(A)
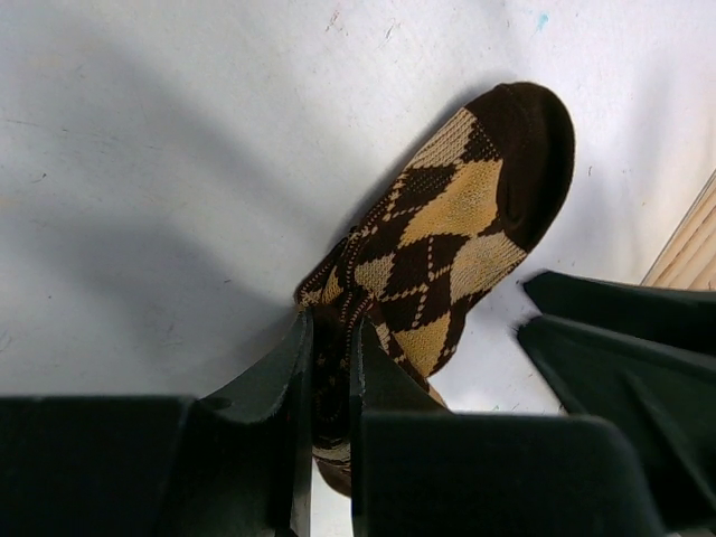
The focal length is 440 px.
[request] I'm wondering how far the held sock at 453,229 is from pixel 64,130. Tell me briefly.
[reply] I'd say 12.6 centimeters.
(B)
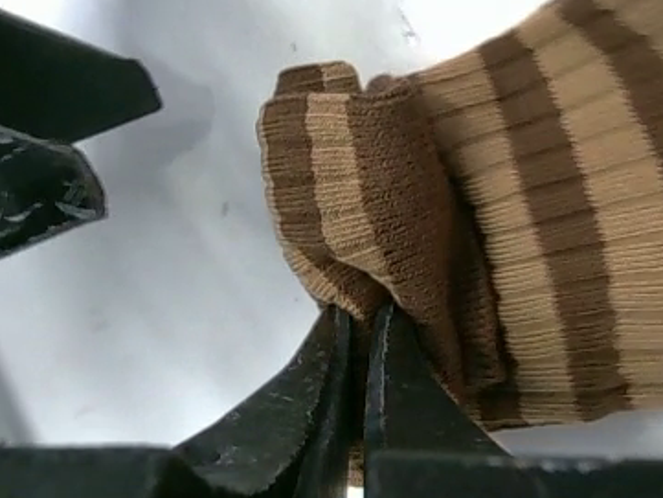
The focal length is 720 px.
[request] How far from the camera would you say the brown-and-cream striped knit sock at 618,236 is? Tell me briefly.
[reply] Depth: 11.8 centimeters.
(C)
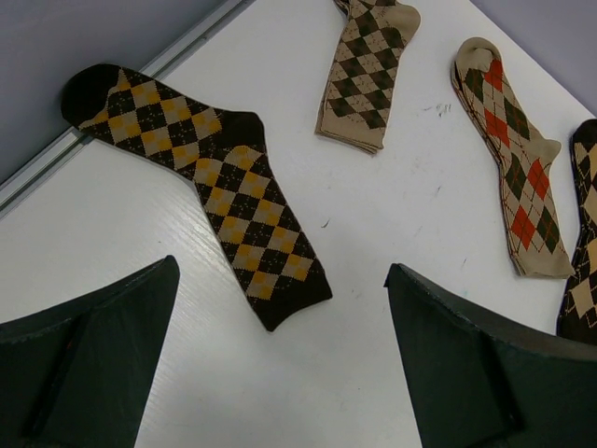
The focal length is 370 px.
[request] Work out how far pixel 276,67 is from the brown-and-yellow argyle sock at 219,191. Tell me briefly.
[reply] Just about 16.0 centimeters.
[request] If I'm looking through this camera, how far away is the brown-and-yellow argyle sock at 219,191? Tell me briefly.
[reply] It's 34.7 centimeters away.
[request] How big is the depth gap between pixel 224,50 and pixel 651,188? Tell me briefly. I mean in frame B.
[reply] by 8.3 centimeters
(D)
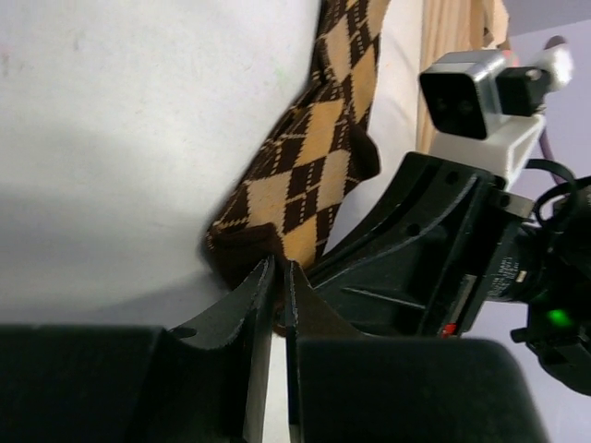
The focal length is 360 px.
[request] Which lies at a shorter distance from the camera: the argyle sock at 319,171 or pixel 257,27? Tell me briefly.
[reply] Pixel 257,27 is closest.
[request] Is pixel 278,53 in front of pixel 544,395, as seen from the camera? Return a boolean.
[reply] true
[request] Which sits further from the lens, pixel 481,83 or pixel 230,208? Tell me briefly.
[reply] That's pixel 481,83.
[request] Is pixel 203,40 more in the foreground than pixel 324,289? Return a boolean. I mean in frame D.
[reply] true
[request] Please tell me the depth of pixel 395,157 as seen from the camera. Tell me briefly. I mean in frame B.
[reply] Maybe 12.6 centimeters.
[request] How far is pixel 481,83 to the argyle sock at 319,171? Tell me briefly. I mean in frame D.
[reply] They're about 9.4 centimeters apart.
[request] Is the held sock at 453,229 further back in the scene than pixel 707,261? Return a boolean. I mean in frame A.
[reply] false
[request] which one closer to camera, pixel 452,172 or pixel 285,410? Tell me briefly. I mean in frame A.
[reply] Pixel 285,410 is in front.
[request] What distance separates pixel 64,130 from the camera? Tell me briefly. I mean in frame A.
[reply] It's about 9.3 centimeters away.
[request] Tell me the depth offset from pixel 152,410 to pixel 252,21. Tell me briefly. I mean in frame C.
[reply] Looks like 10.0 centimeters.
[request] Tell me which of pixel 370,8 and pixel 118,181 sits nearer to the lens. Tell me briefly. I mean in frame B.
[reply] Pixel 370,8 is nearer the lens.
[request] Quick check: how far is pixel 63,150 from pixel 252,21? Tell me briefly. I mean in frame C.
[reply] Close to 24.0 centimeters.
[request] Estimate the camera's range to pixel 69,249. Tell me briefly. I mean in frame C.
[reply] The depth is 31.5 centimeters.
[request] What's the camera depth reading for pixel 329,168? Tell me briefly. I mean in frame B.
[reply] The camera is 12.8 centimeters from pixel 329,168.
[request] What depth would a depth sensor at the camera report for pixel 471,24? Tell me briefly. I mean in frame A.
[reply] Somewhere near 15.0 centimeters.
